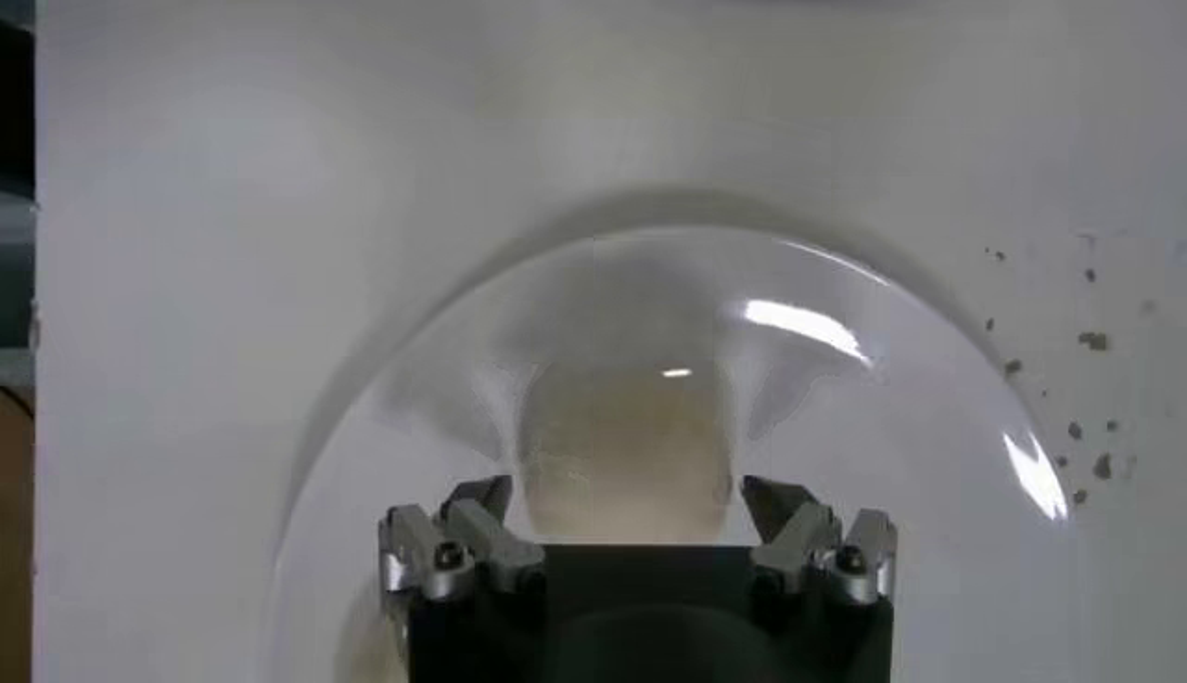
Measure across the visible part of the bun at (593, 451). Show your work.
Real size ≈ 8.8 cm
Edges: (518, 451), (731, 451)
Size in the image = 731 - 518 = 213 px
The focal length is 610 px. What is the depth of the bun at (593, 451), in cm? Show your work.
Depth = focal length × real size / size in the image = 610 × 8.8 / 213 = 25.2 cm
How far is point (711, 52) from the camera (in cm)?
26.4
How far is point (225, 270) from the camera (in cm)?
24.5
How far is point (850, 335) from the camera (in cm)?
24.9
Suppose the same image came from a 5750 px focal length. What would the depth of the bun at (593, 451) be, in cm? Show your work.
Depth = focal length × real size / size in the image = 5750 × 8.8 / 213 = 237.6 cm
